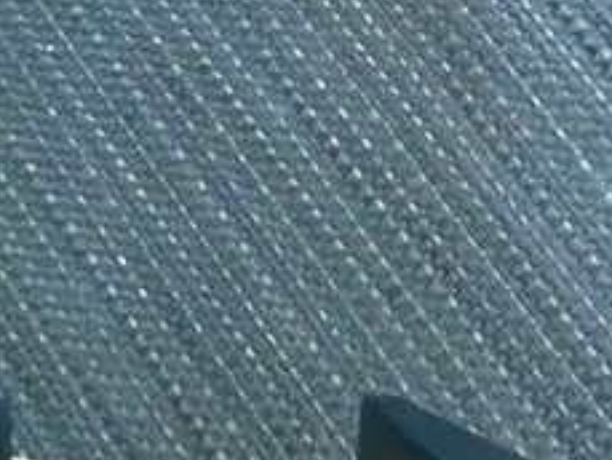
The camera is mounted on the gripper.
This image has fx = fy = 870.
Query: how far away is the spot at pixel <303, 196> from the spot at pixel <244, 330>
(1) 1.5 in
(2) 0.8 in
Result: 1
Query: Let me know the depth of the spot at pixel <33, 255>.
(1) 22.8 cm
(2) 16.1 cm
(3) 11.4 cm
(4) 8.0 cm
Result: 1
